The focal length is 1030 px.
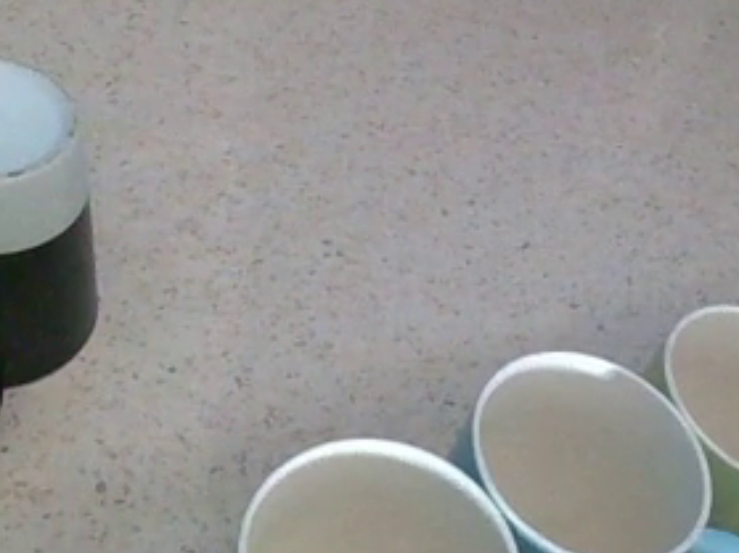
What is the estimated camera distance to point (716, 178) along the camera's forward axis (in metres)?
0.629

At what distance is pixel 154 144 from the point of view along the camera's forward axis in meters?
0.532

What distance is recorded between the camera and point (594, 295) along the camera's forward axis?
532 millimetres

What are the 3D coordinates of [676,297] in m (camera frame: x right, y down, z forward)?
(0.166, 0.011, 0.545)

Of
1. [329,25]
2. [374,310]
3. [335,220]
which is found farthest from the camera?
[329,25]

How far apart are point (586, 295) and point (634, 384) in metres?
0.184

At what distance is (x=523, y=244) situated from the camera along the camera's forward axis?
1.791 ft

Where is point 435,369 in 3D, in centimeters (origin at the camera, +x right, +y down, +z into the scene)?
(3.1, 4.3, 47.4)

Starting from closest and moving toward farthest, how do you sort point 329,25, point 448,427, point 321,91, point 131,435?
point 131,435
point 448,427
point 321,91
point 329,25

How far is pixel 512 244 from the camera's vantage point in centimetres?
54.4

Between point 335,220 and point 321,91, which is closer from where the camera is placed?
point 335,220

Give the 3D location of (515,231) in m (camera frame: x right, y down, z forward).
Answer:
(0.079, -0.024, 0.552)

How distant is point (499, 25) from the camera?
2.260ft

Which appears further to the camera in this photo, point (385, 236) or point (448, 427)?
point (385, 236)

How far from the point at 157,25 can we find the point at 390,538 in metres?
0.379

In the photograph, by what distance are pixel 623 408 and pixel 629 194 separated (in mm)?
270

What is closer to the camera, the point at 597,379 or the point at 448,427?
the point at 597,379

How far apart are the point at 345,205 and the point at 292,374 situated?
116mm

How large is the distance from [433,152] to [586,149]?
4.02 inches

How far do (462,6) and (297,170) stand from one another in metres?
0.219

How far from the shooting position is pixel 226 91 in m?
0.573

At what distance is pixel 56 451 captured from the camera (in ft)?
1.324

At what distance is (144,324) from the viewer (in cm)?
45.4
